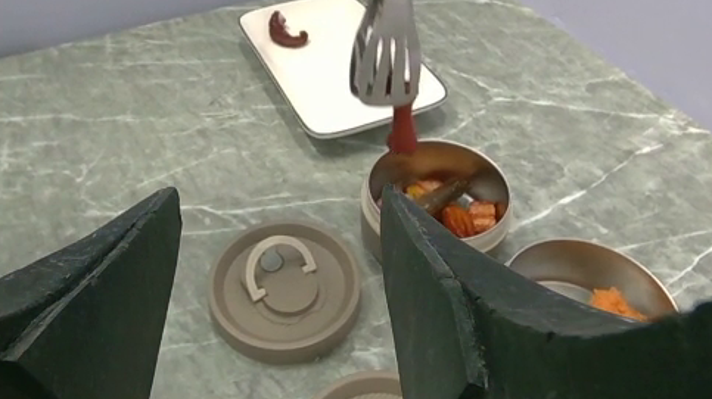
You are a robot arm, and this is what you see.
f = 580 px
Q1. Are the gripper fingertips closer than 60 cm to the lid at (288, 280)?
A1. Yes

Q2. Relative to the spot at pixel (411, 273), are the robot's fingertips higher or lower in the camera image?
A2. Higher

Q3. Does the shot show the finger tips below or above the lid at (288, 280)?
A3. Above

